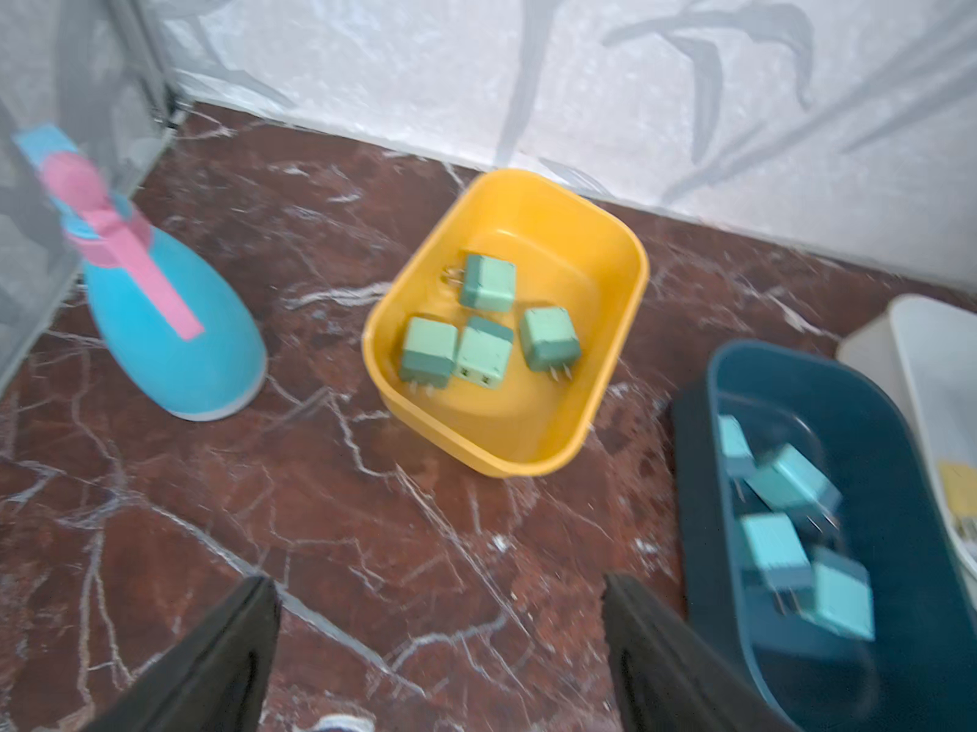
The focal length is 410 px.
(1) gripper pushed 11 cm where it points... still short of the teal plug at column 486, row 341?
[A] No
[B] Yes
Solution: B
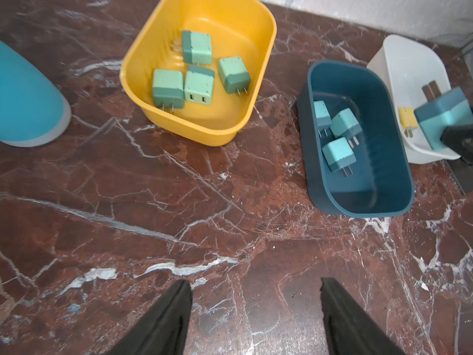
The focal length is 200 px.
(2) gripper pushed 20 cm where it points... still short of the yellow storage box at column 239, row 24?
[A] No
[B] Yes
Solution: B
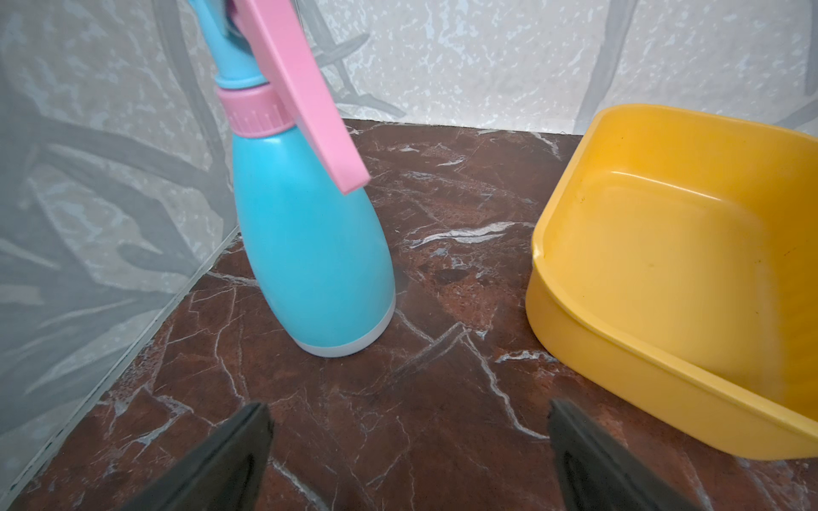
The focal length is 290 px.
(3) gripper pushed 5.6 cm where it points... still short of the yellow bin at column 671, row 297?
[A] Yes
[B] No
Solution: A
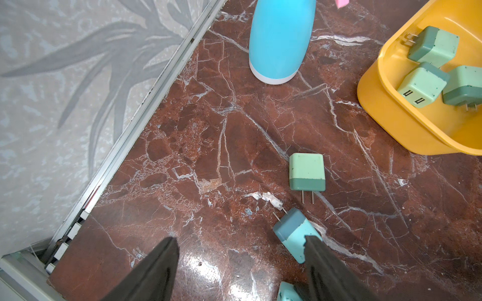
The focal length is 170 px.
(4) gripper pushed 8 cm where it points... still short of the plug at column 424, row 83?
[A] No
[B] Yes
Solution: B
